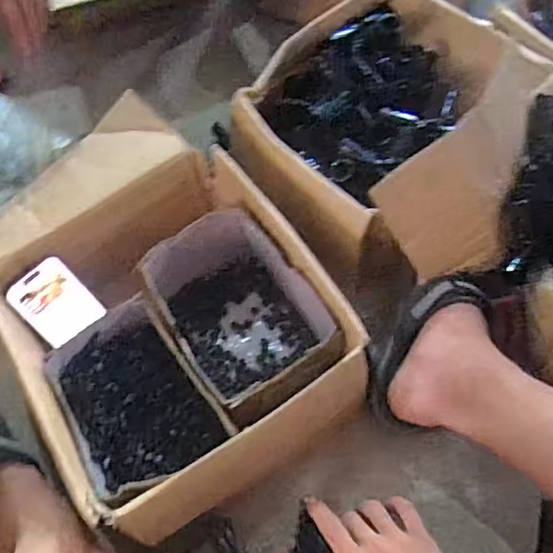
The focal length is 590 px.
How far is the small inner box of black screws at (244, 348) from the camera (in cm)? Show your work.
Endpoints: (181, 229), (299, 392)
True size ≈ 22.8 cm
Apparent size = √((299 − 181)² + (392 − 229)²) = 201 px
Distance = focal length × true size ÷ apparent size = 590 × 22.8 ÷ 201 = 66.9 cm
